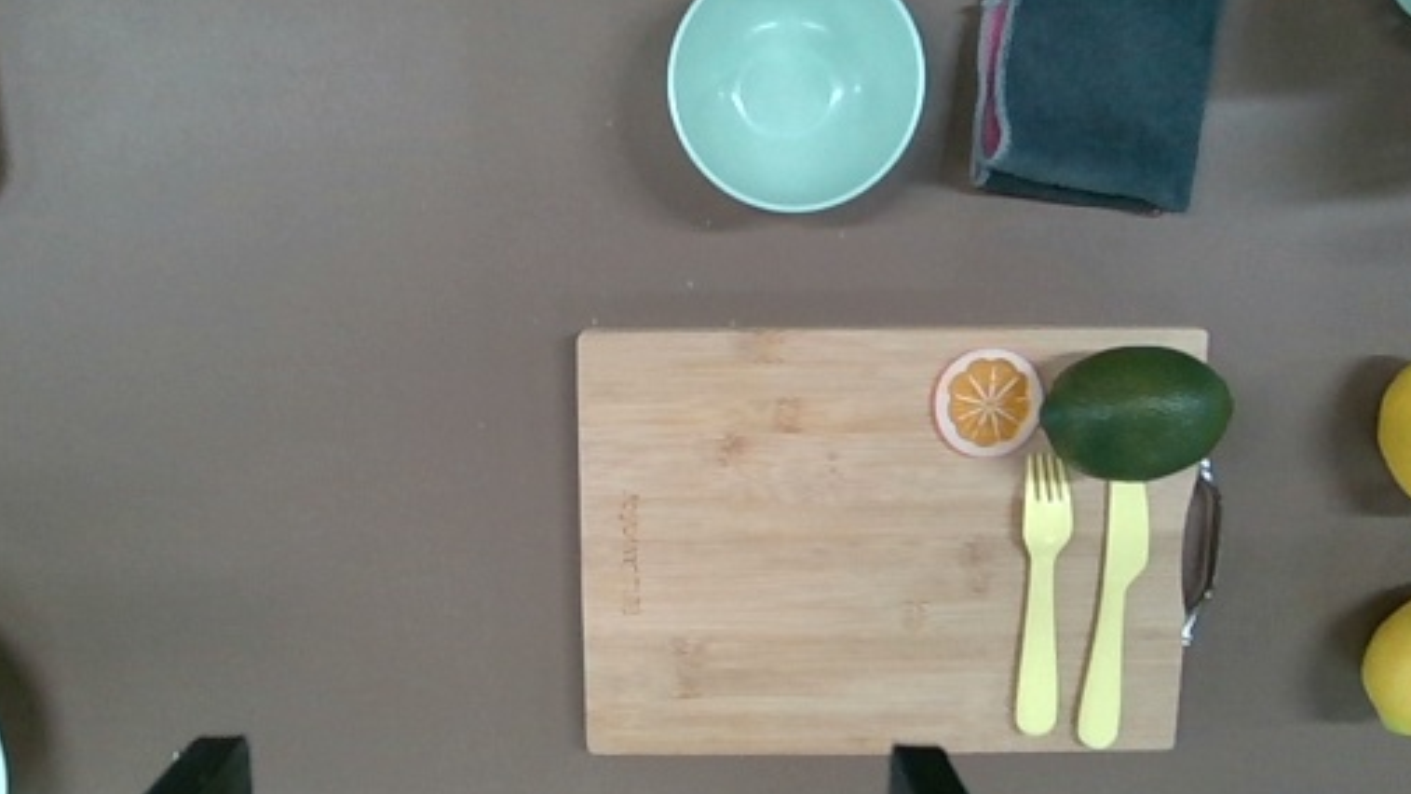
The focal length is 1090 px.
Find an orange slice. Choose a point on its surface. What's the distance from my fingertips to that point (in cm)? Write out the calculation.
Where the fingertips would meet: pixel (580, 770), depth ~ 16.4 cm
Orange slice: pixel (990, 392), depth ~ 56.0 cm
Forward = object depth - fingertip depth = 56.0 - 16.4 = 39.6 cm
Right of the fingertips ~ 18.6 cm
Down from the fingertips ~ -5.1 cm
Straight-line distance = sqrt(forward**2 + right**2 + down**2) = sqrt(39.6**2 + 18.6**2 + (-5.1)**2) = 44.0 cm
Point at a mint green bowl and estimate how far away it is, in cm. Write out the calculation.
Pixel: (797, 57)
Edge pixels: (669, 79), (923, 79)
Apparent size = 923 - 669 = 254 px
Physical size ~ 12.0 cm
Depth = focal length * physical size / apparent size = 1090 * 12.0 / 254 = 51.5 cm
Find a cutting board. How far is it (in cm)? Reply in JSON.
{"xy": [803, 574], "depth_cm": 58.2}
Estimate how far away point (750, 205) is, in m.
0.57
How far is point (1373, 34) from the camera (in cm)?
54.6
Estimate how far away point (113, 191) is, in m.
0.57
